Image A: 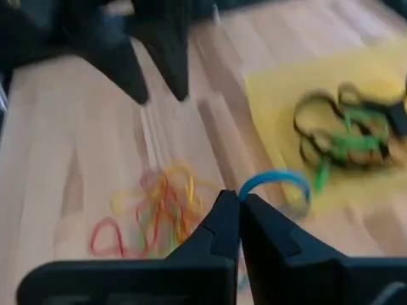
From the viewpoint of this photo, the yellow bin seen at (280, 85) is 429 millimetres away.
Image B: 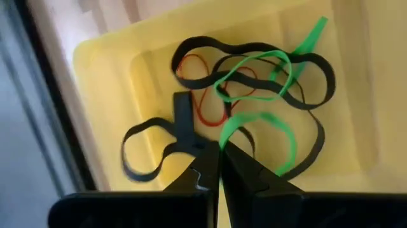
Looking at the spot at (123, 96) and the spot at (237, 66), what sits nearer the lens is the spot at (237, 66).
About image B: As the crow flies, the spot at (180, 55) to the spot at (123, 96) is 87 millimetres.
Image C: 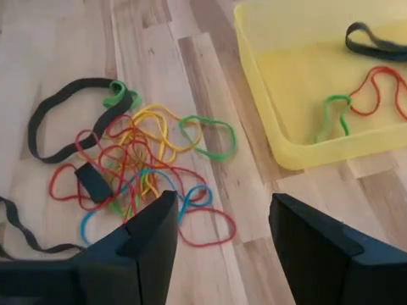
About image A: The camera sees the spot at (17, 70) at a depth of 552 millimetres.
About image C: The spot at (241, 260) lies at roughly 238 millimetres from the camera.
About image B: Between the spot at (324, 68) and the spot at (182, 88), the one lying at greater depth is the spot at (182, 88).
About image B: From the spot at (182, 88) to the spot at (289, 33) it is 118 millimetres.
